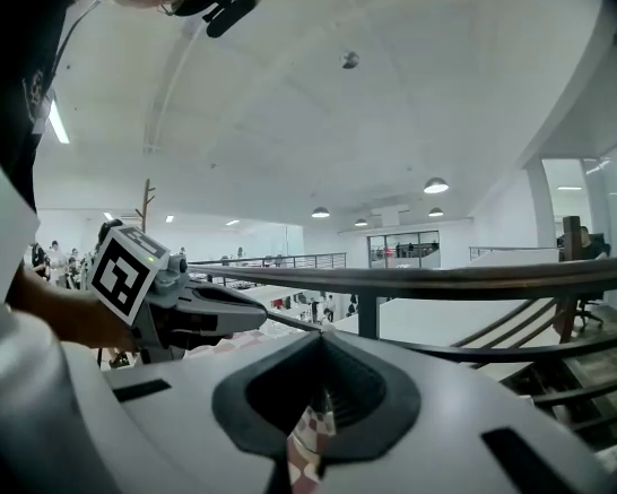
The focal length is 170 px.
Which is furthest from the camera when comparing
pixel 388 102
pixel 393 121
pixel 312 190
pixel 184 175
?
pixel 312 190

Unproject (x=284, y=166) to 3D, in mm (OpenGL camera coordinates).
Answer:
(-657, 2102, -4266)

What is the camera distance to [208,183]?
4338 millimetres

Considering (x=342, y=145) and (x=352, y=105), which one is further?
(x=342, y=145)

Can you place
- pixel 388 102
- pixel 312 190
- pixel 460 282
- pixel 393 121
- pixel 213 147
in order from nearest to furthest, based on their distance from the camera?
pixel 460 282, pixel 388 102, pixel 393 121, pixel 213 147, pixel 312 190

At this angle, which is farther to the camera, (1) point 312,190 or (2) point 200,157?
(1) point 312,190

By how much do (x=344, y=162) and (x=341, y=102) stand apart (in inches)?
67.68

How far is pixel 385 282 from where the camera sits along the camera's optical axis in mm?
429

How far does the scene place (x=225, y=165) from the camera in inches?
153.79

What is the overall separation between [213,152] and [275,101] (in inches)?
75.65

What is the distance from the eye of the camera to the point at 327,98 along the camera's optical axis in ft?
7.830

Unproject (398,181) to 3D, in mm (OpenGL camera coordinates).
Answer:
(2666, 2000, -4552)

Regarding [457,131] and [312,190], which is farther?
[312,190]

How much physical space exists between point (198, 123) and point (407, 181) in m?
5.438

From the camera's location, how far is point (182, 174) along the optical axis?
12.616ft

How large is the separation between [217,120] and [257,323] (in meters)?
3.889

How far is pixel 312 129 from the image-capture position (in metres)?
3.102

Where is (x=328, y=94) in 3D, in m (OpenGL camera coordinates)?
(0.274, 2.538, -2.288)

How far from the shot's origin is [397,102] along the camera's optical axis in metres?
2.181

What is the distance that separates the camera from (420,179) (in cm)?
423.8

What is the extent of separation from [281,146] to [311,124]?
2.887 ft

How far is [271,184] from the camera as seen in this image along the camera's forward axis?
4760mm

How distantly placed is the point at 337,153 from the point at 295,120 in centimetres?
130.9
